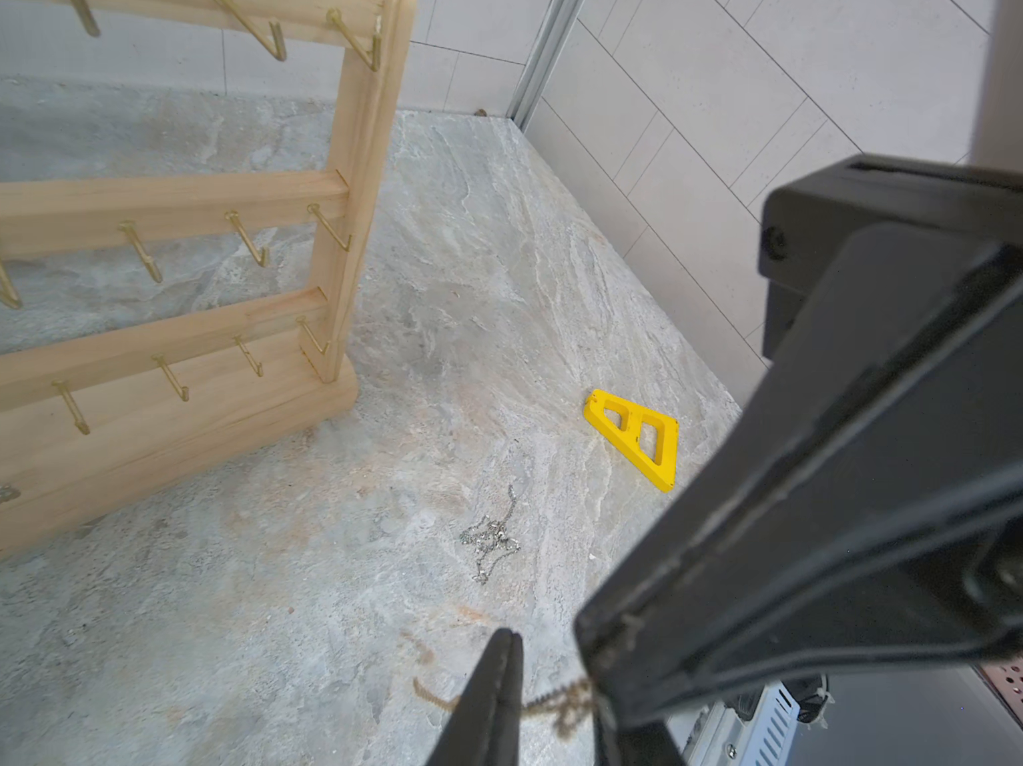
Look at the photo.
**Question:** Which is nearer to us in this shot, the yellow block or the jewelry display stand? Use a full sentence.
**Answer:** Of the yellow block and the jewelry display stand, the camera is closer to the jewelry display stand.

